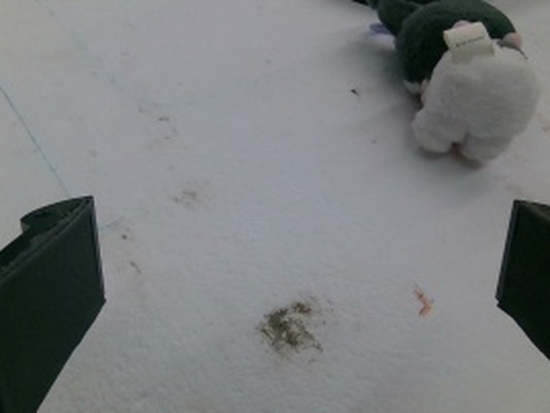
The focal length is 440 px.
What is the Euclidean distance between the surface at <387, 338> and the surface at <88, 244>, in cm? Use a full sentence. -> From the surface at <387, 338> to the surface at <88, 244> it is 11.8 centimeters.
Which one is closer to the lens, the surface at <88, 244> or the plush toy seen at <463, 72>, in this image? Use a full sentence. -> In the comparison between the surface at <88, 244> and the plush toy seen at <463, 72>, the closer to the camera is the surface at <88, 244>.
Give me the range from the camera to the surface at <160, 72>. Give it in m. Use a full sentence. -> The surface at <160, 72> lies at roughly 0.253 meters from the camera.
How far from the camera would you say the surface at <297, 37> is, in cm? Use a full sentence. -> From where the picture was taken, the surface at <297, 37> is about 29.8 centimeters away.
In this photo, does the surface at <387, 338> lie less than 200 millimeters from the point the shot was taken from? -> yes
